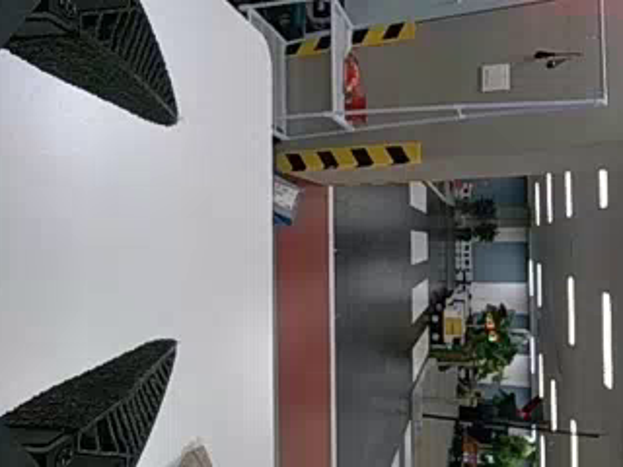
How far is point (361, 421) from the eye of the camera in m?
3.854

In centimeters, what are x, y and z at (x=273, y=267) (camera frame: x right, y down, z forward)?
(-20.3, 18.7, 234.5)

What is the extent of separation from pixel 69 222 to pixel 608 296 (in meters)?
6.491

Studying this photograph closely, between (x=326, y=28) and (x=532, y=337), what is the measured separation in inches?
330.00

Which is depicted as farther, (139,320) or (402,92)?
(402,92)

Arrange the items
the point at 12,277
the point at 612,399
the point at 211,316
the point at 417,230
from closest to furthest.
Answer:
the point at 12,277 < the point at 211,316 < the point at 612,399 < the point at 417,230

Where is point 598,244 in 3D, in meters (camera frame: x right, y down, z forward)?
(4.157, 0.155, 5.756)

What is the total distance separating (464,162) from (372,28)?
2.818 ft

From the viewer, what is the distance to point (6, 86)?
29.2 centimetres

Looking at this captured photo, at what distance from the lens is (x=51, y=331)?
31.8 centimetres

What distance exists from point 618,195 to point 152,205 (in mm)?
6028

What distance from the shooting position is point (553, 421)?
7579 millimetres

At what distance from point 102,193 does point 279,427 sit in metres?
2.274

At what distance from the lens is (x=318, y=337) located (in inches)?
115.20

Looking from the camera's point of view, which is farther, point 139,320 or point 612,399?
point 612,399

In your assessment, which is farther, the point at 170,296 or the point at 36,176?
the point at 170,296

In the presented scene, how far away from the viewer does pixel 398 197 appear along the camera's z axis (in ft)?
18.643

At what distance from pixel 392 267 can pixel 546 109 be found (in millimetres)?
3558

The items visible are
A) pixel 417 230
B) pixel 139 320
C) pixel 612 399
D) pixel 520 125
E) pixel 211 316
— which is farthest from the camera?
pixel 417 230

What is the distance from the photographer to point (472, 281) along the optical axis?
370.01 inches

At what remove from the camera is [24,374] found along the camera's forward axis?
0.984 ft

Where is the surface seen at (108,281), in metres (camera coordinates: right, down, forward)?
(-0.168, 0.040, 0.363)

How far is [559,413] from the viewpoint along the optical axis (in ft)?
24.863
